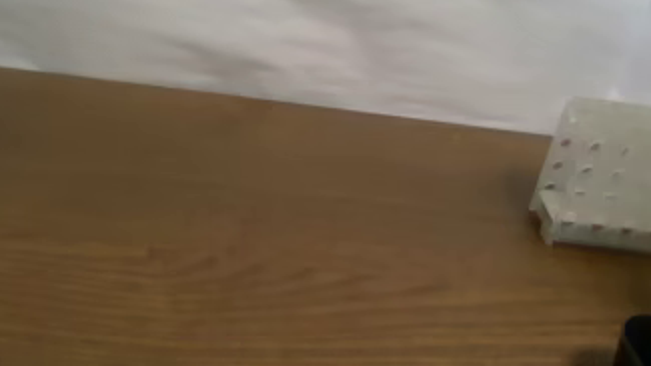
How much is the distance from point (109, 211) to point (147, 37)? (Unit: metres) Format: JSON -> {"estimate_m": 0.233}
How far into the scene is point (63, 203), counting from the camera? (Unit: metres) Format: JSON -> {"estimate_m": 0.437}
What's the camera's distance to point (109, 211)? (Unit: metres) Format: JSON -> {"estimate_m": 0.438}
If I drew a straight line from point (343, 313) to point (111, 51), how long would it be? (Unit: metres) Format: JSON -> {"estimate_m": 0.378}
